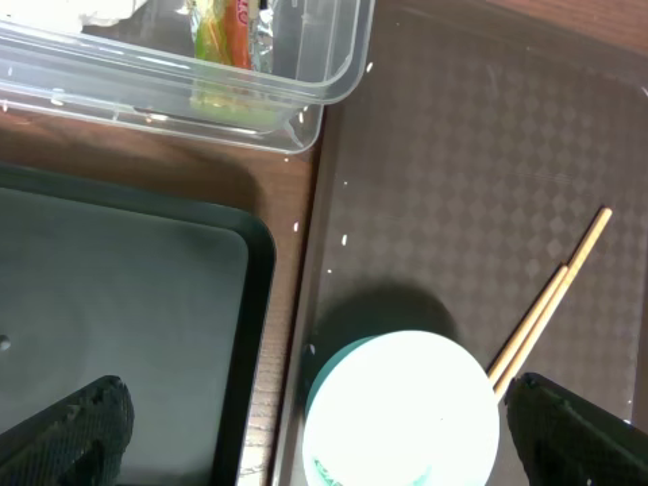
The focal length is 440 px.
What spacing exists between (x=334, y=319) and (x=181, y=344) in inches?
3.75

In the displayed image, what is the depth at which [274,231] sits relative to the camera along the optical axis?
27.6 centimetres

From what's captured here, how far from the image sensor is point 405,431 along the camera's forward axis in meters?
0.283

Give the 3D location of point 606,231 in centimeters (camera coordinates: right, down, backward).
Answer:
(22.3, -0.9, -34.7)

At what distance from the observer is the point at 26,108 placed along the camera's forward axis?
238 mm

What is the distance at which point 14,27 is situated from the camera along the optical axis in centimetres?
15.3

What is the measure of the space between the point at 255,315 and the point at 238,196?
0.074 meters

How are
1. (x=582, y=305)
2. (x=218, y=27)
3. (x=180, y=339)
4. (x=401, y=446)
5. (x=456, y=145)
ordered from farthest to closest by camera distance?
(x=582, y=305) > (x=456, y=145) > (x=401, y=446) > (x=180, y=339) > (x=218, y=27)

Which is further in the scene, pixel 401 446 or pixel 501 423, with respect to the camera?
pixel 501 423

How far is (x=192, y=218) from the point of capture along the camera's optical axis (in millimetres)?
256

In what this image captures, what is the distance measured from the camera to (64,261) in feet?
0.793

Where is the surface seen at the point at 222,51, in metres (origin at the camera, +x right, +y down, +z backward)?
(-0.056, -0.104, -0.237)

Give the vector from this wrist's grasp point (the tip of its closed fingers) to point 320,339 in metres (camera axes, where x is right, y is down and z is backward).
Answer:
(0.000, 0.028, -0.186)

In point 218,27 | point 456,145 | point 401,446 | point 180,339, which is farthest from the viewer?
point 456,145

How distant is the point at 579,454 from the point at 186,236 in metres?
0.230

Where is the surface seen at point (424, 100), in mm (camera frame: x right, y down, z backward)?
(70, -99, -306)

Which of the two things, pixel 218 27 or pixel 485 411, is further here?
pixel 485 411

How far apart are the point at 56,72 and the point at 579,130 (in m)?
0.357

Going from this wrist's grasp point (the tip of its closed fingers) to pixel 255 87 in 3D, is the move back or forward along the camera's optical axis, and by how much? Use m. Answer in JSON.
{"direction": "forward", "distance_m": 0.080}

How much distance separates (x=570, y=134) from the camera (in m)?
0.340

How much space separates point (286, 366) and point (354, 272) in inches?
2.92

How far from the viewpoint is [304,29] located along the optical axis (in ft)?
0.928

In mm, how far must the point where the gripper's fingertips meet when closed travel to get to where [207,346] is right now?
182

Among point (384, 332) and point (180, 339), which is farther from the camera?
point (384, 332)

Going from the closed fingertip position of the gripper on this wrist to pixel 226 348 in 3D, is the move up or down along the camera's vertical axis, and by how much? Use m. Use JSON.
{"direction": "down", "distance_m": 0.030}

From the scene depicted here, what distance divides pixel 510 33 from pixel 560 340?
0.768 feet

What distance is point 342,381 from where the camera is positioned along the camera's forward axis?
265 mm
